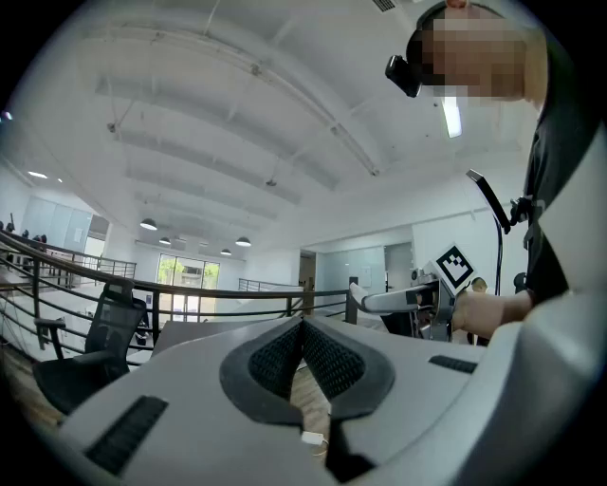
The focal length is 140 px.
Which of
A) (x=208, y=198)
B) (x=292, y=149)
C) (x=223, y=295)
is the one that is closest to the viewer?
(x=223, y=295)

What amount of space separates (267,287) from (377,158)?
5.754 m

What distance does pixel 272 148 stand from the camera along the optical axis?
2633 millimetres

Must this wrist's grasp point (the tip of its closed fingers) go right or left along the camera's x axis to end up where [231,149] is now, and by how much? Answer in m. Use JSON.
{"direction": "left", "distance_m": 1.677}

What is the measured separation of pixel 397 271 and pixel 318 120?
465.5cm

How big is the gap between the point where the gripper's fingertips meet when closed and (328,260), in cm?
616.9

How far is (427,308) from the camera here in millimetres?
154

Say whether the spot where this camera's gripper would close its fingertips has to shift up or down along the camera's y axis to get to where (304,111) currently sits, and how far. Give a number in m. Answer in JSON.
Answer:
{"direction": "up", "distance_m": 2.321}

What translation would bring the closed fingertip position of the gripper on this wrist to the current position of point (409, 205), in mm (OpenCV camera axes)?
(2054, -827, 2271)

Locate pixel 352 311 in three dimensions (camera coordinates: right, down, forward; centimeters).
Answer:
(105.3, 143.5, 284.3)

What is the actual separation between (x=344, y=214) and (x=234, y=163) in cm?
315.8

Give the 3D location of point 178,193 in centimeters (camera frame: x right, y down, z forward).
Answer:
(-448.9, -188.0, 406.2)

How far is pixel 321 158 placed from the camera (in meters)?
2.974

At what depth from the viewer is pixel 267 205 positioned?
5319mm

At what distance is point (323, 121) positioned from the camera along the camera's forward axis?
6.192ft

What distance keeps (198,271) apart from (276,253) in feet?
15.106

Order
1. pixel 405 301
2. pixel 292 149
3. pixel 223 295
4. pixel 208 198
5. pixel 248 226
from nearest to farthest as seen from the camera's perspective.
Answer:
pixel 405 301 < pixel 223 295 < pixel 292 149 < pixel 208 198 < pixel 248 226

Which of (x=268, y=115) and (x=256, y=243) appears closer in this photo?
(x=268, y=115)

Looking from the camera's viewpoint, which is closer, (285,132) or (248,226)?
(285,132)

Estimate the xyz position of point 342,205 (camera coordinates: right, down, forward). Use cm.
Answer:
(102.8, -103.4, 359.4)

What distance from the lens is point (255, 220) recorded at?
6272 mm

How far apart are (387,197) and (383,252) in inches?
96.10

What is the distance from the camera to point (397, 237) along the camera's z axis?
4026mm

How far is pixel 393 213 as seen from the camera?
2605mm

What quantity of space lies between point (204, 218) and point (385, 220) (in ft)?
21.760

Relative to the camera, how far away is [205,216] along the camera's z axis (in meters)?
5.441

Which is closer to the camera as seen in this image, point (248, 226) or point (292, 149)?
point (292, 149)
